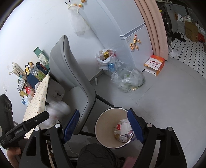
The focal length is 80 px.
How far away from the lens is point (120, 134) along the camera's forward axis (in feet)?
1.751

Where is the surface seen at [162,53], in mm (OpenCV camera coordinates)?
(801, -476, 759)

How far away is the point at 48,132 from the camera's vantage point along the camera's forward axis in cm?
6.3

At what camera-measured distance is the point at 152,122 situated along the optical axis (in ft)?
1.985

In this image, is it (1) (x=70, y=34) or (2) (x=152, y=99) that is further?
(1) (x=70, y=34)

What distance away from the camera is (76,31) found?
80.8cm

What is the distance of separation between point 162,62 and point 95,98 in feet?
3.044

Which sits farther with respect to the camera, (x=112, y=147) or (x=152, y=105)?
(x=152, y=105)

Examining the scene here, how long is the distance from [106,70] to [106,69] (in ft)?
0.362

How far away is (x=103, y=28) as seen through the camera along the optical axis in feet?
2.242

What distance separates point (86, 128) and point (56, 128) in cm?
99.8

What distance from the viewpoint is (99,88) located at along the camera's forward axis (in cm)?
122.9

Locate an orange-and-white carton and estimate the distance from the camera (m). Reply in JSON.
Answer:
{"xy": [154, 66], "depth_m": 0.801}

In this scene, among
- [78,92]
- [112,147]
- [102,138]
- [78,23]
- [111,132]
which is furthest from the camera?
[78,23]

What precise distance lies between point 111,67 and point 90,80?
1.830ft

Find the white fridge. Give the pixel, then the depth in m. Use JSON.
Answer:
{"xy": [128, 26], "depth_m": 0.551}

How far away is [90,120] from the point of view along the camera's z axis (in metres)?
0.973

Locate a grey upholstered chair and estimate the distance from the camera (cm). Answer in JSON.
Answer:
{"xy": [72, 72], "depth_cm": 43.3}

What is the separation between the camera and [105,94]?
1107mm

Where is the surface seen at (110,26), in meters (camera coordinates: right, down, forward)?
(0.070, -0.594, 0.582)
